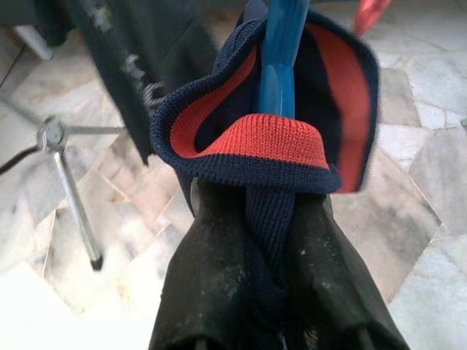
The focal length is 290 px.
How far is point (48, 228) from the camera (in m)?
0.864
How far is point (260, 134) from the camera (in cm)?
6.4
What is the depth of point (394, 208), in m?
0.789
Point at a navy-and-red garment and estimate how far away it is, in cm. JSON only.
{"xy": [203, 112], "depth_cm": 8.5}
